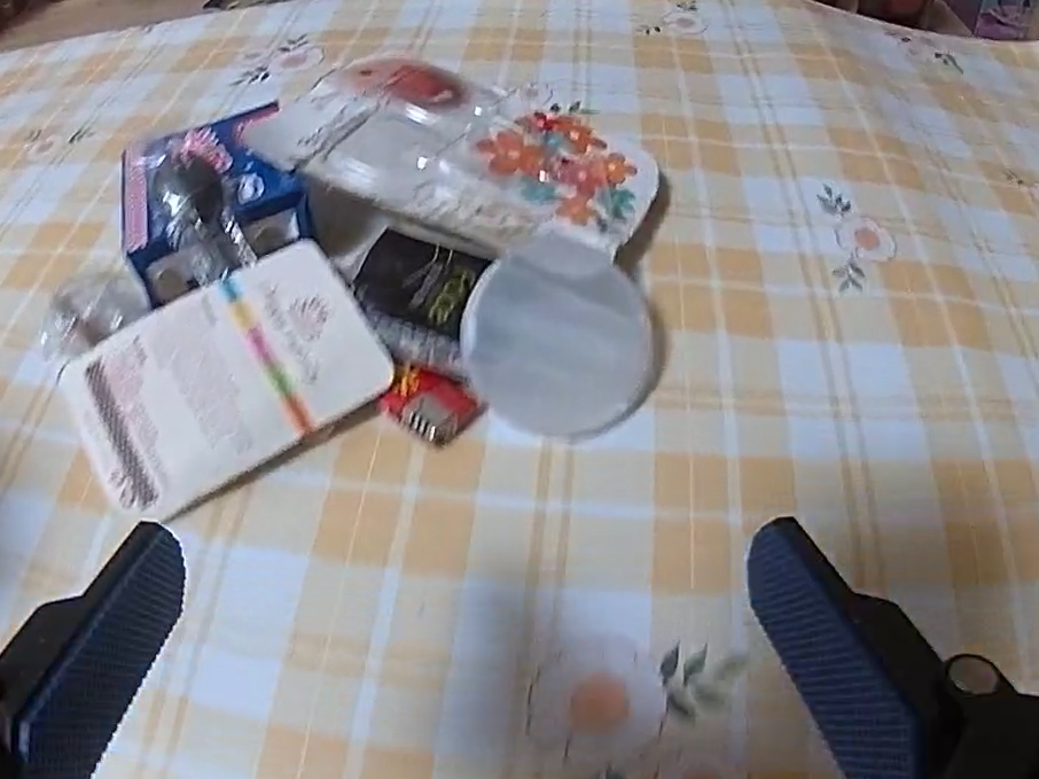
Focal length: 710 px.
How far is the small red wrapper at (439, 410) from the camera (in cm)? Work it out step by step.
Real size ≈ 3.0 cm
Opposite edges: (394, 381), (467, 429)
Size in the image = √((467 - 394)² + (429 - 381)²) = 87 px
Distance = focal length × real size / size in the image = 710 × 3.0 / 87 = 24.5 cm
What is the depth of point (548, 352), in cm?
23.1
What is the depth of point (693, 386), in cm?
24.4
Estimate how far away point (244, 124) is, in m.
0.31
